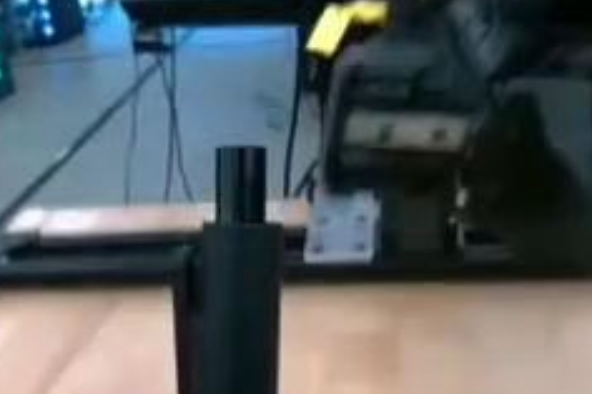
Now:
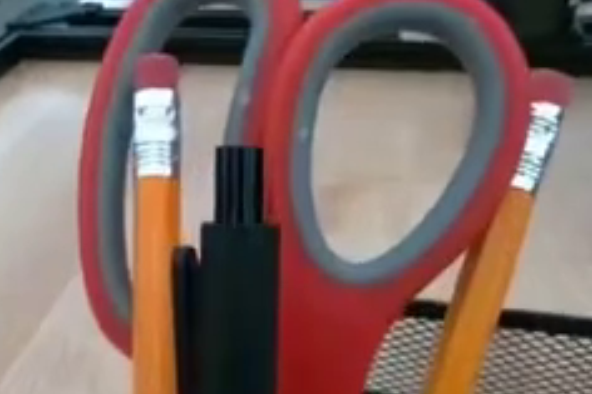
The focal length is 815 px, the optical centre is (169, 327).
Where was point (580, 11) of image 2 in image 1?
[461, 227]
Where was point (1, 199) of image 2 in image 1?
out of view
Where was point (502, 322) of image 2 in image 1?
out of view
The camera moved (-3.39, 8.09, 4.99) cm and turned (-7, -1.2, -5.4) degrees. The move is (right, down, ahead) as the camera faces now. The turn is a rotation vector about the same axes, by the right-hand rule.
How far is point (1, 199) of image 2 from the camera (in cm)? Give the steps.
In image 1: out of view, so can't triangulate
Estimated depth ≈ 43.5 cm
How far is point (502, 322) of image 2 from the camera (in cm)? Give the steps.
In image 1: out of view, so can't triangulate
Estimated depth ≈ 23.6 cm
